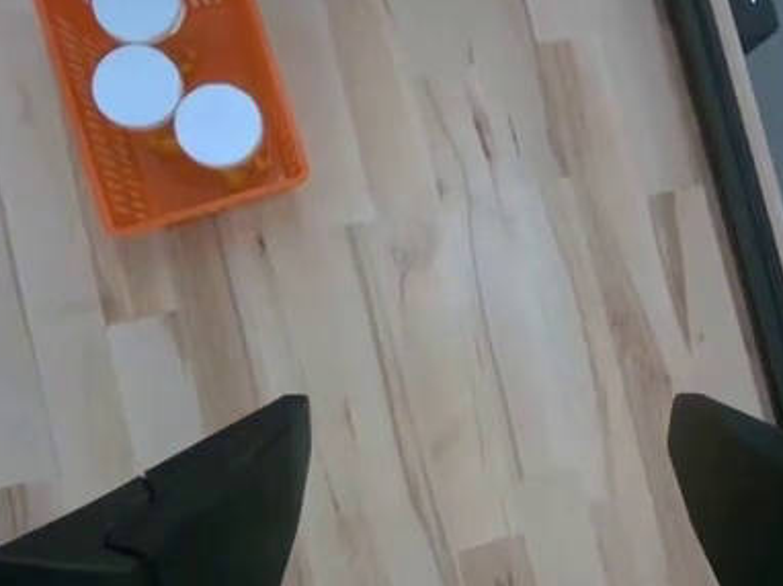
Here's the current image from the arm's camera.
Pulling the orange basket at (154,189) toward the side edge of the photo it's closest to: right or left? -> left
The white cap at (218,117) would fall on which page of a book spread, left or right, if the image is printed mirrored? -> right
A curtain is raised over the photo from its bottom edge. Which of the small pill bottle at (136,1) or the white cap at (218,117) gets covered first? -> the white cap
Hit the white cap at (218,117) from its left side, as seen in the image: would it move toward the picture's middle? -> yes
